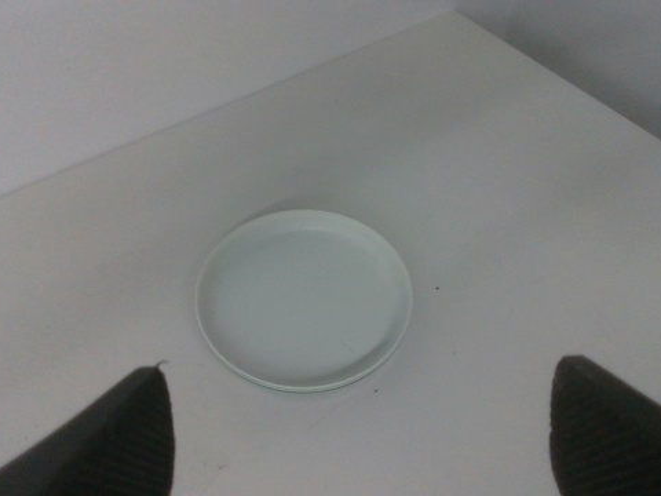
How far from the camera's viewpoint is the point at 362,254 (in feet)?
1.937

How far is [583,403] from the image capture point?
102 mm

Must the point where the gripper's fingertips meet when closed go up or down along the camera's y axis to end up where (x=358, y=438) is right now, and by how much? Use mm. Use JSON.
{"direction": "down", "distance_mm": 118}

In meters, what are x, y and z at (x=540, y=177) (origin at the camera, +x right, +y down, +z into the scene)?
(0.228, -0.077, 0.672)

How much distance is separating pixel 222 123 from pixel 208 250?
0.187 metres

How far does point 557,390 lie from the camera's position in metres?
0.113

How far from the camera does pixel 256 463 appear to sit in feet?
1.533

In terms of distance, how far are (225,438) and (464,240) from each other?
0.294 m

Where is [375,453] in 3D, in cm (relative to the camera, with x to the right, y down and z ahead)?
(3.4, 15.7, 47.4)

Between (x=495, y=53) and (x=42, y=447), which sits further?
(x=495, y=53)

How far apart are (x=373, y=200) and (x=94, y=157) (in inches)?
11.85

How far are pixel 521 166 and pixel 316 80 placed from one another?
270 millimetres

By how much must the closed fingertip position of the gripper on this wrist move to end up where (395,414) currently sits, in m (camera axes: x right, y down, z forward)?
(0.045, 0.103, 0.376)

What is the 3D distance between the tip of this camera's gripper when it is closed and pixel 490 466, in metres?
0.394

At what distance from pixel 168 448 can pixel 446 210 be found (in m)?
0.547

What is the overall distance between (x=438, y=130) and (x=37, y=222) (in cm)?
43.5

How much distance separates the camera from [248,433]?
482mm

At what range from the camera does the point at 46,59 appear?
57.1 centimetres

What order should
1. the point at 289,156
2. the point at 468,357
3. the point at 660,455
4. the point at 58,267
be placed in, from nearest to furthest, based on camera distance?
the point at 660,455
the point at 468,357
the point at 58,267
the point at 289,156

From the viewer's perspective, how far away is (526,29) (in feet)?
3.230

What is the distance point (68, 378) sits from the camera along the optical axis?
0.508m

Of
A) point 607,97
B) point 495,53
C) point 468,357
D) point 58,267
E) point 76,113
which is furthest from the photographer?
point 607,97

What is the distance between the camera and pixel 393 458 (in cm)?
47.3

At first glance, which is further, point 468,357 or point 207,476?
point 468,357

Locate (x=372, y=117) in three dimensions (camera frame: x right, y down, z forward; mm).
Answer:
(49, -152, 726)

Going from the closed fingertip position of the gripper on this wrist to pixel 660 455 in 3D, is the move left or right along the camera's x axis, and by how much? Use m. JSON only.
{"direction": "right", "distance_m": 0.036}

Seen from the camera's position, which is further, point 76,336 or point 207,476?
point 76,336
